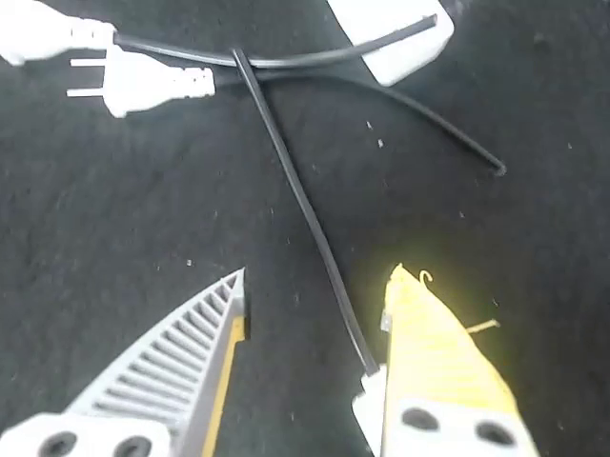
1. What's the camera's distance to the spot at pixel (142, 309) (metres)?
Roughly 0.165 metres.
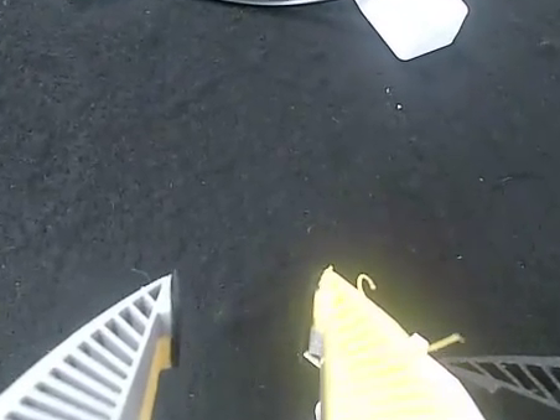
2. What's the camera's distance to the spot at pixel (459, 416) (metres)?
Roughly 0.082 metres.
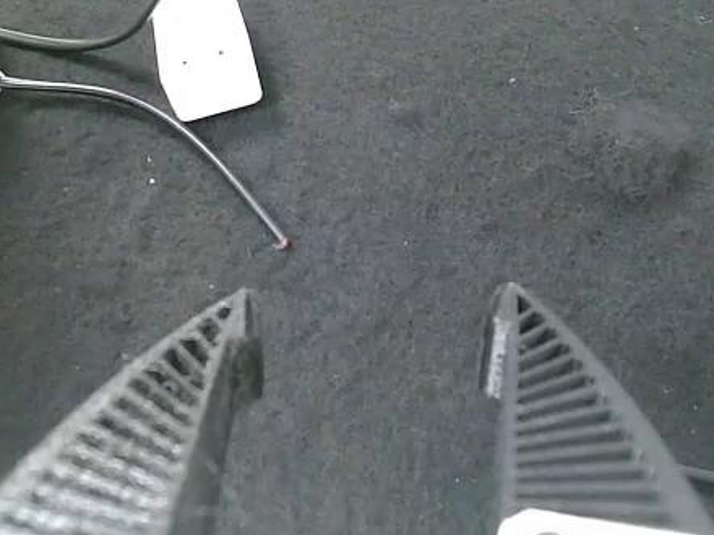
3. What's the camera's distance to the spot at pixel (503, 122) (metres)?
Roughly 0.229 metres.
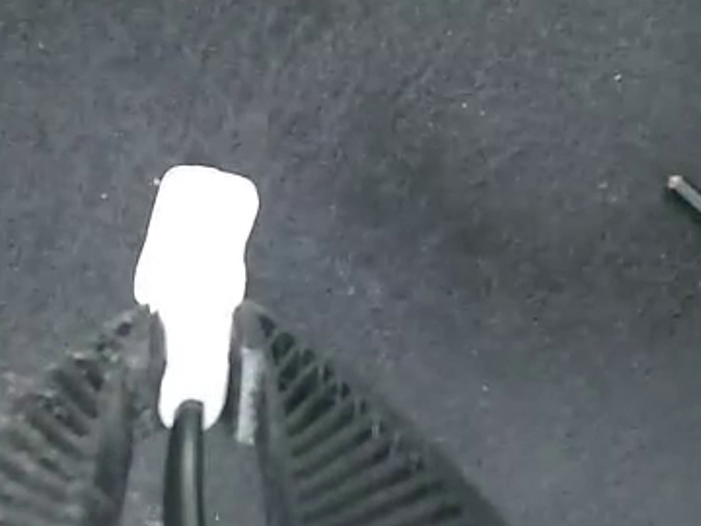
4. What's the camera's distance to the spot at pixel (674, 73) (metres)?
Roughly 0.190 metres.
